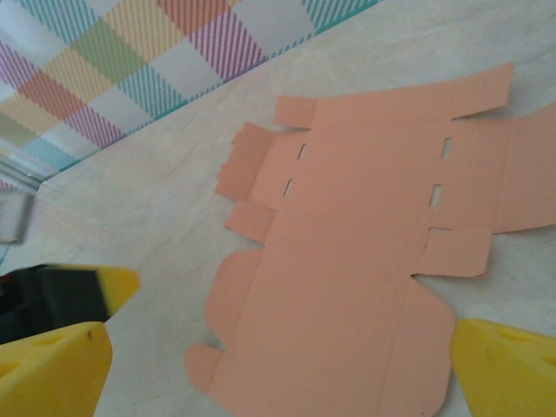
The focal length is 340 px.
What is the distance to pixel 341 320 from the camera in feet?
0.857

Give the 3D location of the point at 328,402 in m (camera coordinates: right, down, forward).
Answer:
(0.039, 0.136, 0.238)

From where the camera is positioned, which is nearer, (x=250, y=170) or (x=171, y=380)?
(x=171, y=380)

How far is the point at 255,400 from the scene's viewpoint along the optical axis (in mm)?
268

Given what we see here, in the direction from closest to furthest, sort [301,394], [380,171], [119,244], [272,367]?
[301,394]
[272,367]
[380,171]
[119,244]

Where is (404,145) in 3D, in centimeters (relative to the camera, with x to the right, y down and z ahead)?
(11.7, -5.8, 30.5)

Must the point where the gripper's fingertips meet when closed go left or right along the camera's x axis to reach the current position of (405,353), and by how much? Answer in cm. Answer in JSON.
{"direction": "right", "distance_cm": 8.6}

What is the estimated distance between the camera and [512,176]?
0.242 metres

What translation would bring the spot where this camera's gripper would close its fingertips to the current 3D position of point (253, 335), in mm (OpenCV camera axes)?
(-20, 75, 205)

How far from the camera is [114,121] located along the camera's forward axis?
67.2cm

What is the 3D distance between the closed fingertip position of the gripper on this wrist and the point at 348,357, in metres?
0.176

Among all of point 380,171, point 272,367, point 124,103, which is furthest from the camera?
point 124,103

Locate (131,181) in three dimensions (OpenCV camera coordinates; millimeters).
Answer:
(-236, -47, 564)

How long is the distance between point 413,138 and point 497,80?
75 mm

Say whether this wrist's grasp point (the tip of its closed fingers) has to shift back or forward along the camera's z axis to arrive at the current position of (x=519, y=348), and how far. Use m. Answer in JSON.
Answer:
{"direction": "back", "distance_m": 0.022}

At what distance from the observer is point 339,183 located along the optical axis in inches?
12.77

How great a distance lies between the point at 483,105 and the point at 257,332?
0.875ft

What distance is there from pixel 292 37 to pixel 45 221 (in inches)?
23.45

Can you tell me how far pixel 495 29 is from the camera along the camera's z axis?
309mm

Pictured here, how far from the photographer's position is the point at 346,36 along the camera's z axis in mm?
429

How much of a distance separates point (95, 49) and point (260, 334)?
518 millimetres

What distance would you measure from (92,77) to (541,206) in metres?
0.652

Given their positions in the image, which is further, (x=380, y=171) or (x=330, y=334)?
(x=380, y=171)

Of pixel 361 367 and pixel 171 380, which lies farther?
pixel 171 380

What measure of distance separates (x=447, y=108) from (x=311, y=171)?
13.6 cm

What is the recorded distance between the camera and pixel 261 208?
36.5 centimetres

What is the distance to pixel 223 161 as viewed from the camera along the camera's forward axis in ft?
1.462
